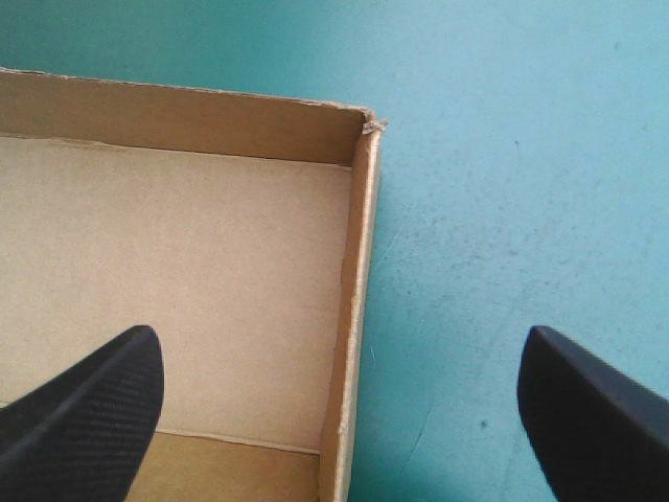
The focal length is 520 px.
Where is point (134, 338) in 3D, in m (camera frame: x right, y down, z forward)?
(-0.042, 0.024, 0.109)

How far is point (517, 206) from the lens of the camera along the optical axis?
1.056 ft

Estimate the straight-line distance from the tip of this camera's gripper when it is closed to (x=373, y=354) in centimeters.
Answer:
19.9

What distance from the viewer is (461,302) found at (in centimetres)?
31.5

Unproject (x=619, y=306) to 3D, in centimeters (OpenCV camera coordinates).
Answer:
(16.9, 4.7, 30.7)

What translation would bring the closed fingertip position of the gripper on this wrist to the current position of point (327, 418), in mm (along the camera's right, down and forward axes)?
(-4, 71, 157)

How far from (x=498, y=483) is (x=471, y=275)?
0.119 meters

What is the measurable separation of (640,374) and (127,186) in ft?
1.105

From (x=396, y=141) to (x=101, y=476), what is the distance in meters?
0.274

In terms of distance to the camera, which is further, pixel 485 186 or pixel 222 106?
pixel 485 186

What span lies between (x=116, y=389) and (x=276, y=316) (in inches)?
8.85

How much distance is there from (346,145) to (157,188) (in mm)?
139

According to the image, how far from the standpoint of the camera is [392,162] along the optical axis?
333 millimetres

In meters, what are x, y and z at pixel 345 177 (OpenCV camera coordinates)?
(0.008, -0.032, 0.333)

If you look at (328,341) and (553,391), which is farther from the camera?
(328,341)

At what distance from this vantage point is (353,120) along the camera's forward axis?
236 mm

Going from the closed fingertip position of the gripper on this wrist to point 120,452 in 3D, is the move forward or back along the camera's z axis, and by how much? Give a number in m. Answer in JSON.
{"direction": "back", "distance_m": 0.020}

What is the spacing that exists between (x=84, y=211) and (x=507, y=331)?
281 mm

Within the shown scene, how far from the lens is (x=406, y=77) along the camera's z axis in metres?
0.342

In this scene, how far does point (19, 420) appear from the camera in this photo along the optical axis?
0.079 metres

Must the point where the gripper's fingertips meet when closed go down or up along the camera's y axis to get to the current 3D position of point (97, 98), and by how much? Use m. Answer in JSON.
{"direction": "up", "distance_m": 0.095}

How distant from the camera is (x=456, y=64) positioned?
34.0 centimetres

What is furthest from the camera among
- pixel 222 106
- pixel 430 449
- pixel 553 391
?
pixel 430 449

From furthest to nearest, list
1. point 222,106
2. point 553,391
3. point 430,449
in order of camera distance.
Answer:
1. point 430,449
2. point 222,106
3. point 553,391

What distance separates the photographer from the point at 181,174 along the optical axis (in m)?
0.344

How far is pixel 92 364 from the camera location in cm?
9.8
